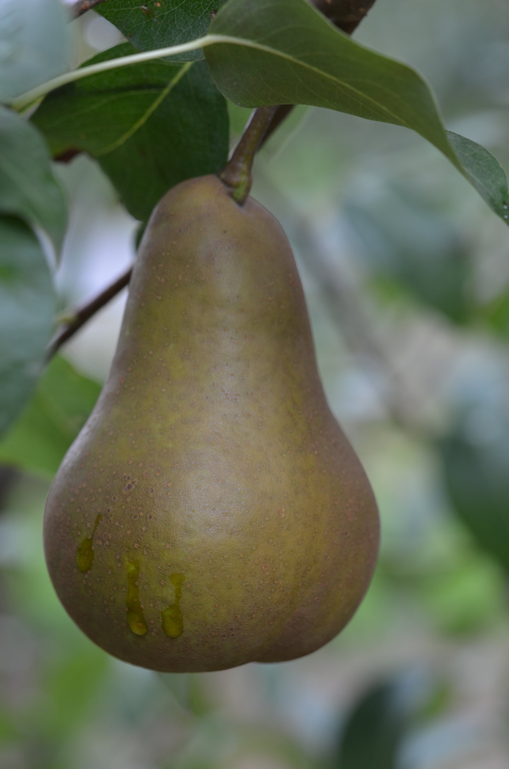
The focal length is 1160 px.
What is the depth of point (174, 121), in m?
0.277
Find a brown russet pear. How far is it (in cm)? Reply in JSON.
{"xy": [213, 461], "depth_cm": 23.1}
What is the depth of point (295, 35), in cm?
21.4
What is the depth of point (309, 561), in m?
0.236
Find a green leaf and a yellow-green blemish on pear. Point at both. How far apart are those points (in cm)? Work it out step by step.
Green leaf: at (141, 124), depth ≈ 28.0 cm
Yellow-green blemish on pear: at (134, 601), depth ≈ 22.9 cm
Gap across the image ≈ 10.6 cm
Depth gap = 28.0 - 22.9 = 5.1 cm
Straight-line distance = √(gap across the image² + depth gap²) = √(10.6² + 5.1²) = 11.8 cm
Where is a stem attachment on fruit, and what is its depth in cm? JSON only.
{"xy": [247, 154], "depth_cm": 25.2}
